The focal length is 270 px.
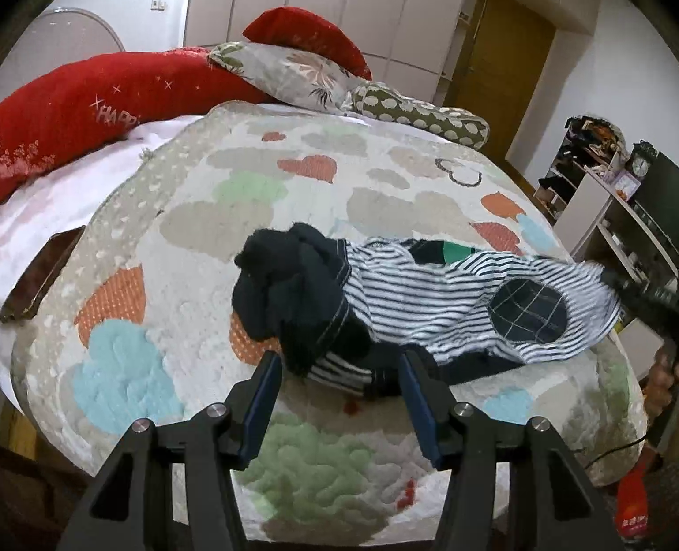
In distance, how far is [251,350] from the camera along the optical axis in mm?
178

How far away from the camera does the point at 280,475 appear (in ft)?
0.421

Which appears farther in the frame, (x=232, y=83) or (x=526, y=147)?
(x=526, y=147)

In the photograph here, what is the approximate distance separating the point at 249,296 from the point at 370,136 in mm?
496

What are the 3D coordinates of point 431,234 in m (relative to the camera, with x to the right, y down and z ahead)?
(0.115, -0.052, 0.323)

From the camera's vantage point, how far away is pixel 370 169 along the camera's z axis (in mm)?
418

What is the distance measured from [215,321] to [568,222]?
195.1cm

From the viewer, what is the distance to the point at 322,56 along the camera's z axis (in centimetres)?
69.1

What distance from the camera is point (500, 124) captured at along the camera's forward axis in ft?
7.568

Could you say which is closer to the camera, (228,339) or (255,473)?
(255,473)

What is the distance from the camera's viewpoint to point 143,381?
5.51 inches

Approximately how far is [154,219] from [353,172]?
0.947ft

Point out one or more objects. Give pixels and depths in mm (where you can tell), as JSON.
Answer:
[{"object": "heart-patterned quilt", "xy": [255, 188], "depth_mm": 322}, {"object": "pants", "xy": [414, 294]}]

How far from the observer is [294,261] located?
0.555ft

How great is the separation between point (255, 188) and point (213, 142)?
194 millimetres

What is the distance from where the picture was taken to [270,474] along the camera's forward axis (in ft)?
0.419

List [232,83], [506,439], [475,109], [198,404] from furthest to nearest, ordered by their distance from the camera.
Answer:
[475,109] > [232,83] > [198,404] > [506,439]

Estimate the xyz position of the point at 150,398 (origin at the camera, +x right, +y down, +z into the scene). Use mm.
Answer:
(-127, 81, 135)
